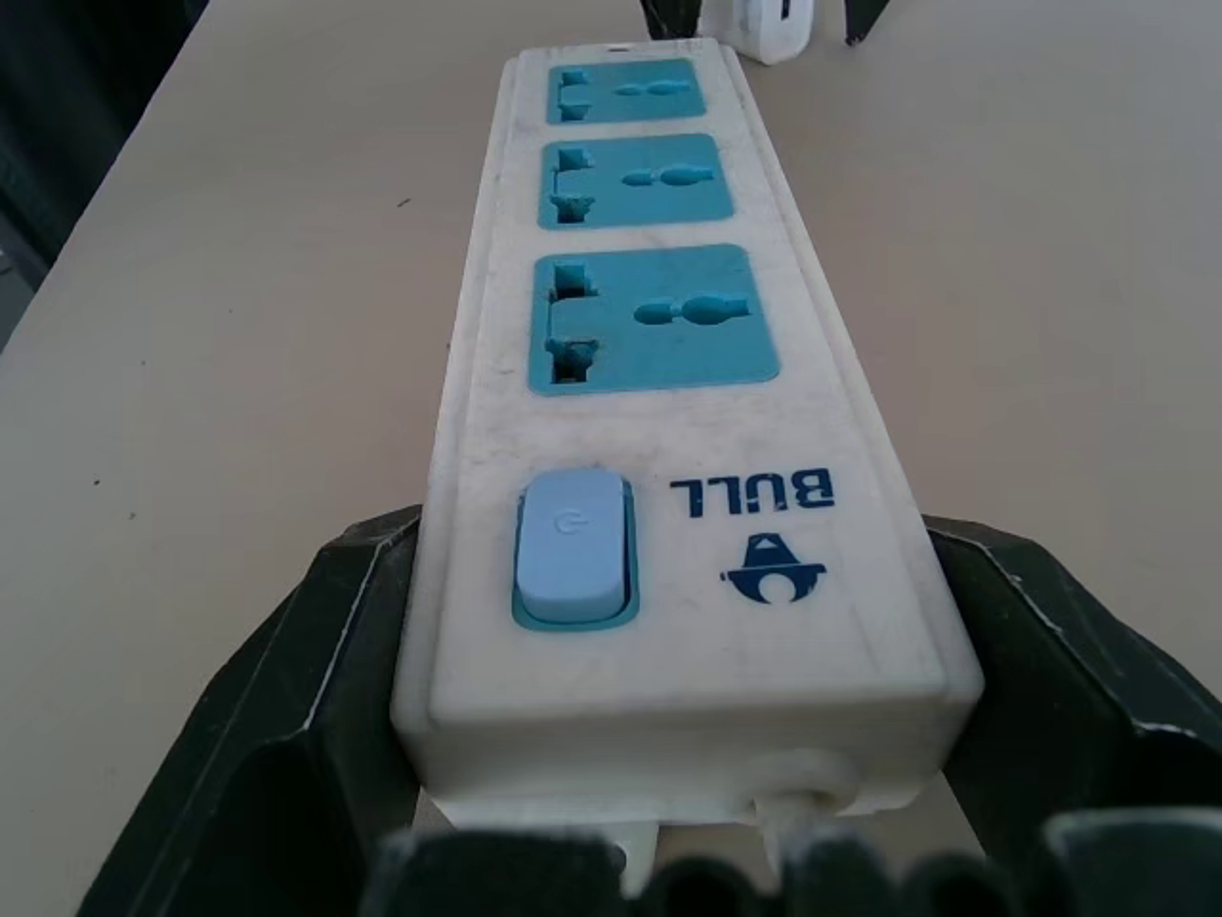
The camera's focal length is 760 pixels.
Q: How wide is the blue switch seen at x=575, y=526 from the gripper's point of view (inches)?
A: Best guess: 0.5 in.
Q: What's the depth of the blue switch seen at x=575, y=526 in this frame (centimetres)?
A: I'd estimate 7.7 cm.
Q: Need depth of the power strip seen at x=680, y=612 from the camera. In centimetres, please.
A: Around 7.4 cm.
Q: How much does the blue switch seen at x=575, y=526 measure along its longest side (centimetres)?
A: About 1.7 cm.
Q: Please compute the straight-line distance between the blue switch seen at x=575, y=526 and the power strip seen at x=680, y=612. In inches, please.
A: That's roughly 0.5 in.
